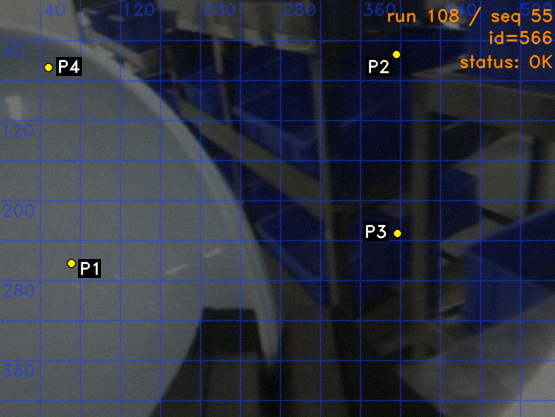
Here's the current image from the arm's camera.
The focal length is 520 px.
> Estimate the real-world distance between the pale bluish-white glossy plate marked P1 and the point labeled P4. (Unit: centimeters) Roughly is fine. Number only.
6
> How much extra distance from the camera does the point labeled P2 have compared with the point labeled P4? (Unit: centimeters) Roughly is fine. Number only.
164
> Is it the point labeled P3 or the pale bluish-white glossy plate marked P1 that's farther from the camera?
point labeled P3
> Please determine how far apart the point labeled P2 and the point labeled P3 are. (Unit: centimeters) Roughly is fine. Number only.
68
